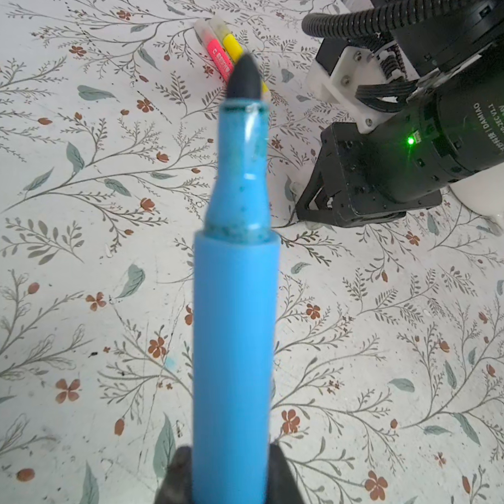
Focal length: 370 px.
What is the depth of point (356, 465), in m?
0.261
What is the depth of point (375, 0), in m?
0.196
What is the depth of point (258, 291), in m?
0.061
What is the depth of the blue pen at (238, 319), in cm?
6.5
